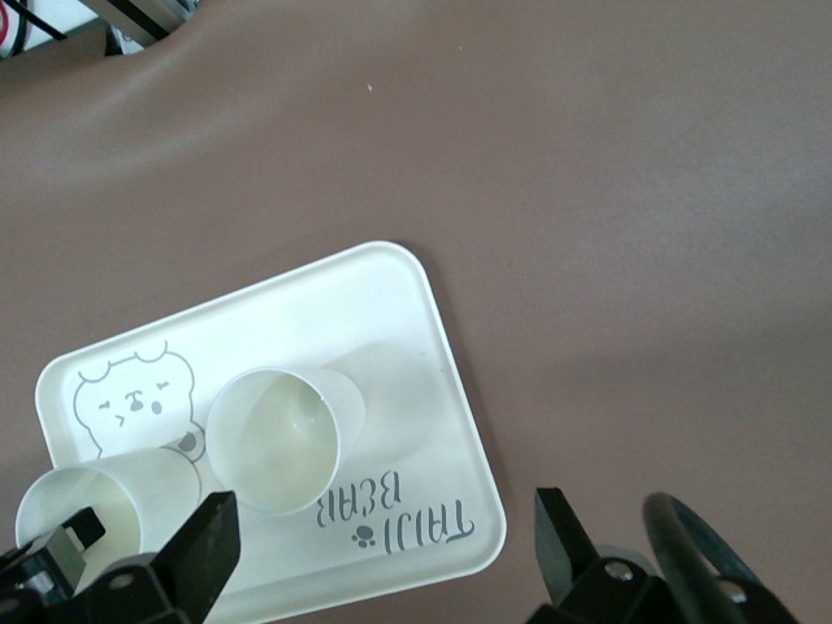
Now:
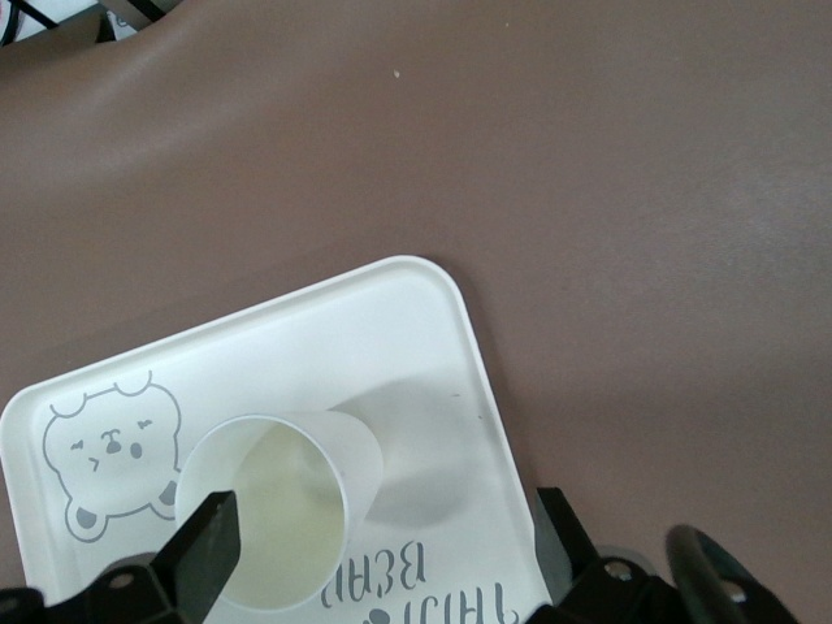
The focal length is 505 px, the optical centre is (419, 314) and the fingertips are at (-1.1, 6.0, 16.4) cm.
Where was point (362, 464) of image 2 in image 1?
[348, 407]
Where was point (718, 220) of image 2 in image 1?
[626, 210]
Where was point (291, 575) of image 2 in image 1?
[295, 490]
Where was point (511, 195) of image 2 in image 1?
[465, 190]
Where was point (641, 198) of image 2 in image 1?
[568, 192]
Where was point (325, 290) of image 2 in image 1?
[312, 271]
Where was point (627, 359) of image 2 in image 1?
[557, 322]
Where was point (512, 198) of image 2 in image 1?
[466, 192]
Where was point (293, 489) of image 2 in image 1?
[292, 430]
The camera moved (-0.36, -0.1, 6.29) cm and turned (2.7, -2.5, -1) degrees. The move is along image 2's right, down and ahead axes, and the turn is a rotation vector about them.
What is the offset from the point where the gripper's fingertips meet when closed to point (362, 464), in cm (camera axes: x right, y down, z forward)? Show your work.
In image 1: (348, 407)
Lens distortion: small
Without the rotation = (348, 407) rotated by (-2.7, 2.5, 1) degrees = (368, 430)
Parallax in y = 430 - 464 = -34 px
Pixels from centre = 430 - 314 = 116 px
Depth = (focal length × move down - pixels from centre × move ahead) / parallax = (505 × (-0.1) - 116 × 6.29) / (-34) = (-50.5 - 729.64) / (-34) = -780.14 / (-34) = 22.9 cm
Right of the camera = (x - centre x) × depth / focal length = (362 - 419) × 22.9 / 505 = -2.6 cm
Down from the camera = (y - centre y) × depth / focal length = (464 - 314) × 22.9 / 505 = 6.8 cm
Offset = (right, down, depth) - fingertips = (-2.6, 6.8, 22.9) - (-1.1, 6.0, 16.4) = (-1.5, 0.8, 6.5) cm
If I closed now, would that point be between the fingertips? no
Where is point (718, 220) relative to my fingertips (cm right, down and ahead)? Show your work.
In image 1: (626, 210)
Lens distortion: small
Without the rotation = (626, 210) rotated by (-2.7, 2.5, 1) degrees = (652, 237)
Parallax in x = 652 - 718 = -66 px
Pixels from centre = 652 - 419 = 233 px
Depth = (focal length × move right - pixels from centre × move ahead) / parallax = (505 × (-0.36) - 233 × 6.29) / (-66) = (-181.8 - 1465.57) / (-66) = -1647.37 / (-66) = 25.0 cm
Right of the camera ≈ 15.0 cm
Down from the camera ≈ -4.7 cm
Offset = (right, down, depth) - fingertips = (15.0, -4.7, 25.0) - (-1.1, 6.0, 16.4) = (16.1, -10.7, 8.6) cm
If I closed now, would that point be between the fingertips? no
